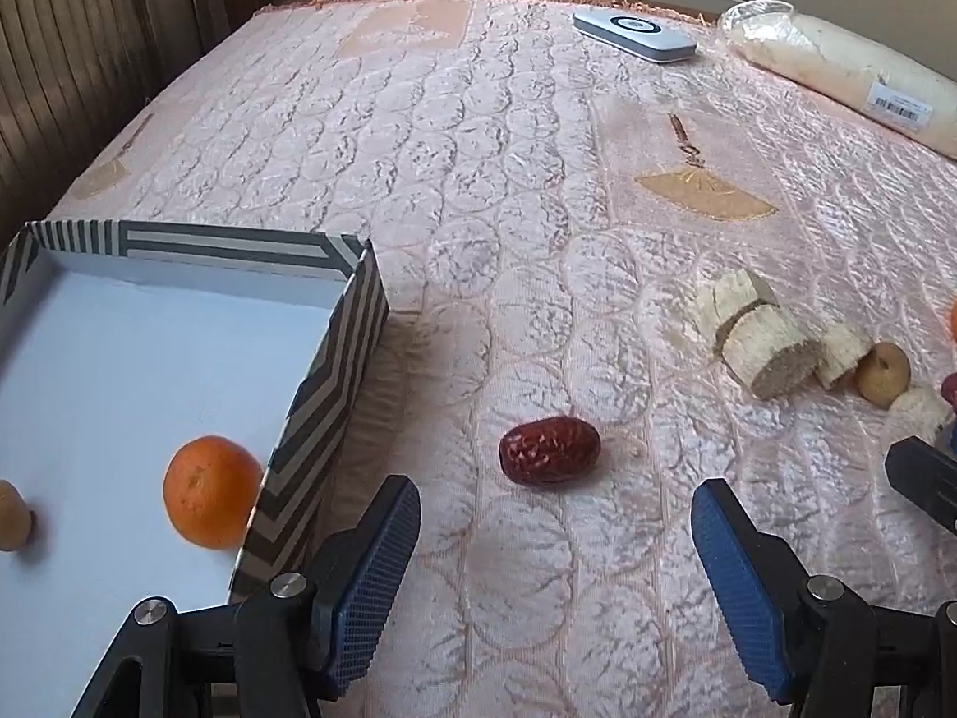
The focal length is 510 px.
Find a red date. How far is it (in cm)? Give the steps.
Pixel: (553, 450)
Edge pixels: (500, 457), (600, 443)
Apparent size = √((600 - 500)² + (457 - 443)²) = 101 px
True size ≈ 2.9 cm
Distance = focal length × true size / apparent size = 510 × 2.9 / 101 = 14.6 cm
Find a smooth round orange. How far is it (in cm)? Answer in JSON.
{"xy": [211, 483], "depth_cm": 10.8}
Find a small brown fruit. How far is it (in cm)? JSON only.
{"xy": [886, 372], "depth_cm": 16.2}
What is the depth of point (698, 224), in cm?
22.4
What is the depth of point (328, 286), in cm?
16.3
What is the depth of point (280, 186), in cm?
21.6
